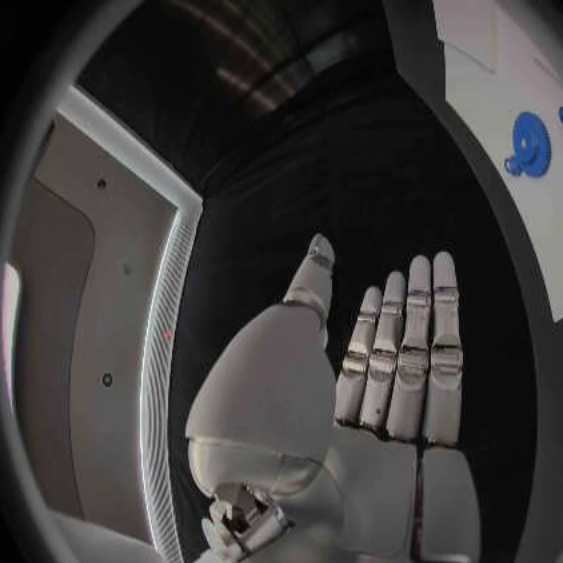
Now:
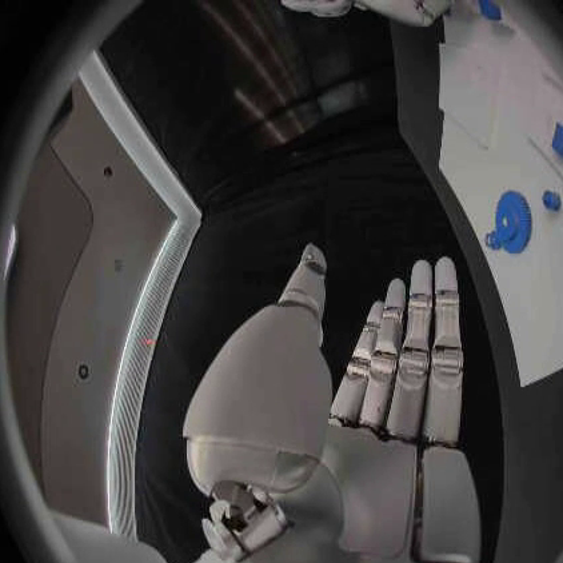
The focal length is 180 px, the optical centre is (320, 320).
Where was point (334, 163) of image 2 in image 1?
[331, 118]
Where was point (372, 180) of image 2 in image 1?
[374, 129]
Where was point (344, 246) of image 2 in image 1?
[352, 199]
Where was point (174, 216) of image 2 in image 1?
[174, 208]
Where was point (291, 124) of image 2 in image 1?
[280, 89]
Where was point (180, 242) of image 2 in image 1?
[185, 230]
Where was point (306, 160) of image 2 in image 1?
[301, 121]
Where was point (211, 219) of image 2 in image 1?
[211, 201]
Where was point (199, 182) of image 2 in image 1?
[195, 168]
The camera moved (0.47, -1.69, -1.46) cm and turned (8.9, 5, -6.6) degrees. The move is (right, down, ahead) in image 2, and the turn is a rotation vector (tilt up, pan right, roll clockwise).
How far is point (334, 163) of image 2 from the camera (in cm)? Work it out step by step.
In image 1: (331, 118)
Lens distortion: too large to triangulate
Estimated depth ≈ 102.3 cm
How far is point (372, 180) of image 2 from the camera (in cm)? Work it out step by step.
In image 1: (374, 129)
Lens distortion: too large to triangulate
Estimated depth ≈ 86.4 cm
